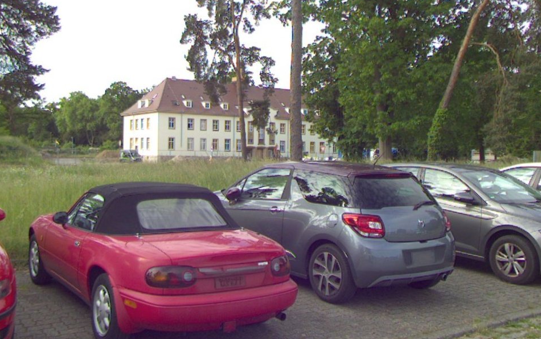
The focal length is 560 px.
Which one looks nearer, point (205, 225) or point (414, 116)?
point (205, 225)

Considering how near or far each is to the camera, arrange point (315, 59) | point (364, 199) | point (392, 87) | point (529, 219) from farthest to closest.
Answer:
point (315, 59), point (392, 87), point (529, 219), point (364, 199)

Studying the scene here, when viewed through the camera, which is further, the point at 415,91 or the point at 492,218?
the point at 415,91

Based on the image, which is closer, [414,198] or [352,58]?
[414,198]

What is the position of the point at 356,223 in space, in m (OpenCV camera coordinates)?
(0.88, 0.54, 6.04)

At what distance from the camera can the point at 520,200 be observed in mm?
7780

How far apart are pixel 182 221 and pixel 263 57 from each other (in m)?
51.7

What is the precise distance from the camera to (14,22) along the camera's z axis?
45.3 metres

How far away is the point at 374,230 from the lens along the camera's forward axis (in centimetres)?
599

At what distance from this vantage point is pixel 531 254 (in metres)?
7.48

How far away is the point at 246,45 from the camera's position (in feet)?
186

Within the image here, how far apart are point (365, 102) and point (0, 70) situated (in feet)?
99.2

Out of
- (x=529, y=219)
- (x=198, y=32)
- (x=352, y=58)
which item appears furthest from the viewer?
(x=198, y=32)

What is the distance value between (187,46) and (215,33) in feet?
13.4

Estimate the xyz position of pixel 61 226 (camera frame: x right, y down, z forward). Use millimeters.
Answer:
(-2043, 540, 5307)

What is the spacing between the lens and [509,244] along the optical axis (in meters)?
7.68

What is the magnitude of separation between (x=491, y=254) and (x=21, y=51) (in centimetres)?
4510

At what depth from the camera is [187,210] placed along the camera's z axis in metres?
5.36

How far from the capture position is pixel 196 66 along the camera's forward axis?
181 ft

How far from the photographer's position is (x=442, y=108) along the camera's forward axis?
43402 mm

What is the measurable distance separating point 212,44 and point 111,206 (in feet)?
178

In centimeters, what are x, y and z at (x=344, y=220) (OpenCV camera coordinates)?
(76, 51, 603)

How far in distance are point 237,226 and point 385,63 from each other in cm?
4059
